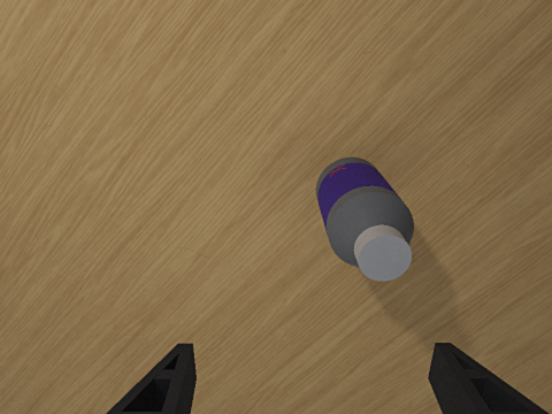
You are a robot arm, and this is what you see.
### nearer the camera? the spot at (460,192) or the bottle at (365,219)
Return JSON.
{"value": "bottle at (365,219)"}

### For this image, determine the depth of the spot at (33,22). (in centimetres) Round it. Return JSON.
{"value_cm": 28}

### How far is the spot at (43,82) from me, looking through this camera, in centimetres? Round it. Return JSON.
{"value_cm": 30}

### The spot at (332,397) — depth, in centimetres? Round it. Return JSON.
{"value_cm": 43}

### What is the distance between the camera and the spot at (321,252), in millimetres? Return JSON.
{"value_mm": 358}

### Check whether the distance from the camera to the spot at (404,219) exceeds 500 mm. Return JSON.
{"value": false}

